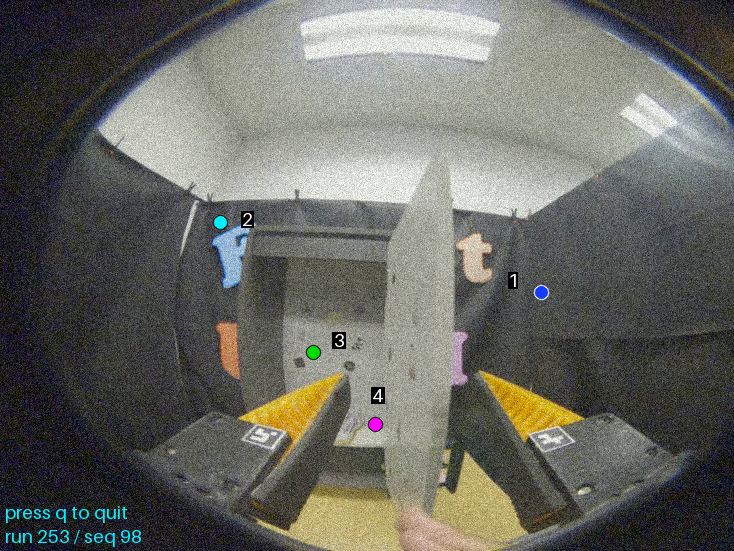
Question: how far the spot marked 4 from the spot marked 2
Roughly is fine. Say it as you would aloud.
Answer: Fifty-one inches.

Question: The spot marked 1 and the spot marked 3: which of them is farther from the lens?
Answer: The spot marked 1.

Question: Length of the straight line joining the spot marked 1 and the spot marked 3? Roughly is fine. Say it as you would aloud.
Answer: Forty-three inches.

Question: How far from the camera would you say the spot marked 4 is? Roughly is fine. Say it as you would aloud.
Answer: Twenty-seven inches.

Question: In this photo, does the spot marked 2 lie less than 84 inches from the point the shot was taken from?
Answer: Yes.

